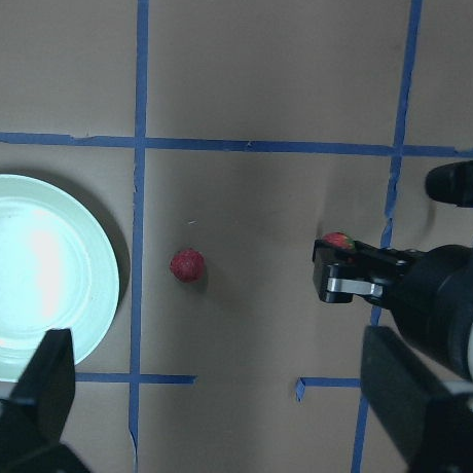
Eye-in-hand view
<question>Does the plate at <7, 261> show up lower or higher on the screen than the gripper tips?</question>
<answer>In the shot, the plate at <7, 261> appears higher than the gripper tips.</answer>
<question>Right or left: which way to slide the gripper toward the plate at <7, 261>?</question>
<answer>Going by the photo, left.</answer>
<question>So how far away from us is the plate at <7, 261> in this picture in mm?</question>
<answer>It's 453 millimetres away.</answer>
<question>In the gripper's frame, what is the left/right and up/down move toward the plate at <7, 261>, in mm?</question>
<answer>Move 182 millimetres to the left and 57 millimetres down.</answer>
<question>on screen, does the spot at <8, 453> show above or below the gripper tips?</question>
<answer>The spot at <8, 453> appears below the gripper tips in the picture.</answer>
